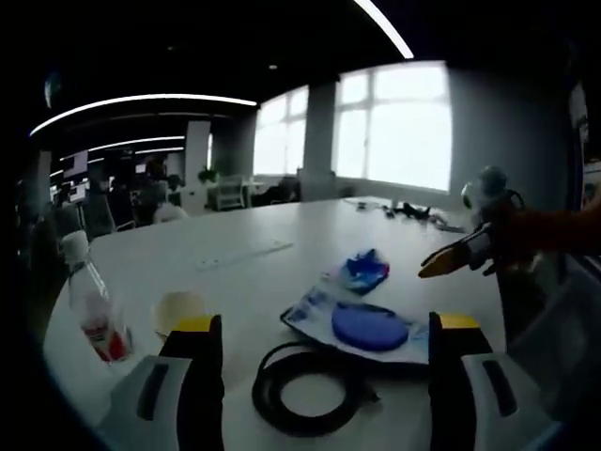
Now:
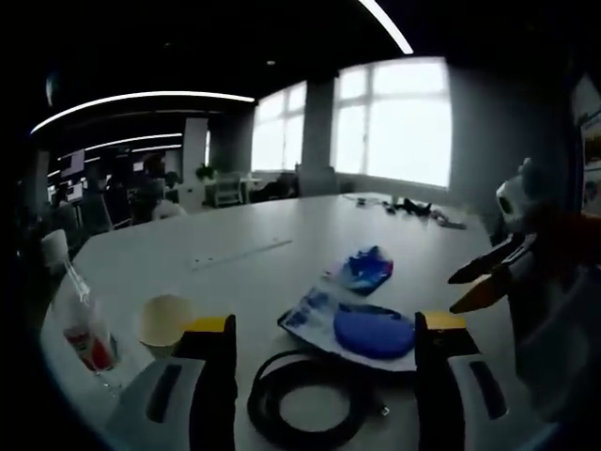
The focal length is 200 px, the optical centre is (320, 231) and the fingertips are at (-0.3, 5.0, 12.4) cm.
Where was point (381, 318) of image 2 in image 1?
[376, 315]
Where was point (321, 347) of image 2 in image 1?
[320, 340]
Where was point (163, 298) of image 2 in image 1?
[175, 295]
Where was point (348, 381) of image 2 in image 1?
[344, 370]
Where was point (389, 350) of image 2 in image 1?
[381, 344]
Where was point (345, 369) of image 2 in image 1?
[341, 360]
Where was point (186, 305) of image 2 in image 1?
[196, 302]
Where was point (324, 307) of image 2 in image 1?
[323, 305]
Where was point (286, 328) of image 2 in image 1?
[288, 323]
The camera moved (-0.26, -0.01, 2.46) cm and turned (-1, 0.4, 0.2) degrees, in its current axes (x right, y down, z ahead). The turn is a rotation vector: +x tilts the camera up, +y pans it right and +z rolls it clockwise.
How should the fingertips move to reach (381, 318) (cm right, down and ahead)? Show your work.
Match in image 1: (376, 315)
Lens distortion: small
Corrected for the turn = (376, 315) rotated by (1, -0.4, -0.2) degrees = (374, 311)
Parallax in x = 374 - 381 = -7 px, too small to triangulate
Depth by eye ≈ 24.5 cm
Right of the camera ≈ 8.4 cm
Down from the camera ≈ 11.8 cm
Offset = (right, down, depth) - fingertips = (8.4, 11.8, 24.5) - (-0.3, 5.0, 12.4) = (8.7, 6.8, 12.1) cm
If I closed now, would that point be between the fingertips? no
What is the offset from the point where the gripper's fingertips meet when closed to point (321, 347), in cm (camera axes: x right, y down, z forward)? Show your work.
Match in image 1: (320, 340)
Lens distortion: too large to triangulate
Depth by eye ≈ 18.6 cm
Right of the camera ≈ 0.2 cm
Down from the camera ≈ 12.2 cm
Offset = (right, down, depth) - fingertips = (0.2, 12.2, 18.6) - (-0.3, 5.0, 12.4) = (0.5, 7.2, 6.2) cm
If I closed now, would that point be between the fingertips? no
